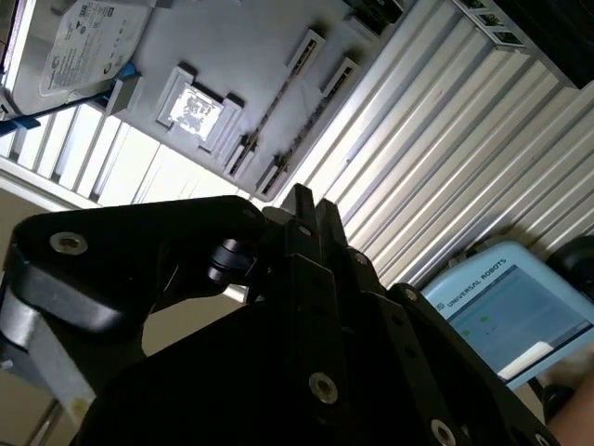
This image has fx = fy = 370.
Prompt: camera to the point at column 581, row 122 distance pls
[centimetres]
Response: 35.0 centimetres, roughly.

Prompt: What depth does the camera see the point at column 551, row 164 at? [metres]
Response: About 0.372 metres.

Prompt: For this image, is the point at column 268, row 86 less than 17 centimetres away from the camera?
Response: no

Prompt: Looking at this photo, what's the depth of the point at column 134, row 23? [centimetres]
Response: Somewhere near 27.2 centimetres.

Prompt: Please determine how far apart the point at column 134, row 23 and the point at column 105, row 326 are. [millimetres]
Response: Roughly 279 millimetres.

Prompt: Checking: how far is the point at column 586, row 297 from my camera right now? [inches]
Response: 16.3 inches.

